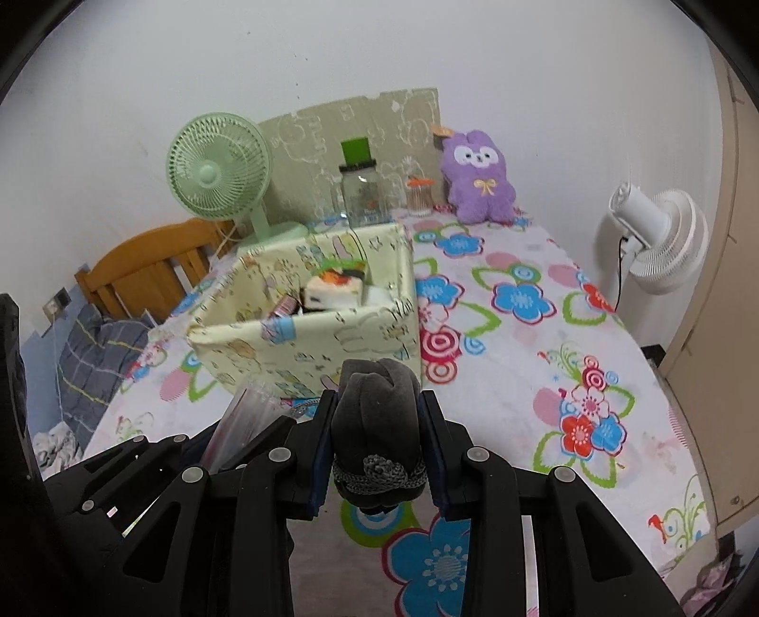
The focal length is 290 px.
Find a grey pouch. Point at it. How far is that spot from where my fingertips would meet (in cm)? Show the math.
Where the fingertips would meet: at (379, 405), depth ≈ 12.9 cm
Grey pouch: at (377, 418), depth ≈ 8.8 cm
Forward = object depth − fingertip depth = 8.8 − 12.9 = -4.1 cm
Right of the fingertips ≈ -0.1 cm
Down from the fingertips ≈ -0.7 cm
Distance = √(forward² + right² + down²) = √((-4.1)² + (-0.1)² + (-0.7)²) = 4.2 cm
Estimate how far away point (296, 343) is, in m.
0.21
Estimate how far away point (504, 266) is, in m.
0.38
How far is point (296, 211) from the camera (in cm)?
67.0
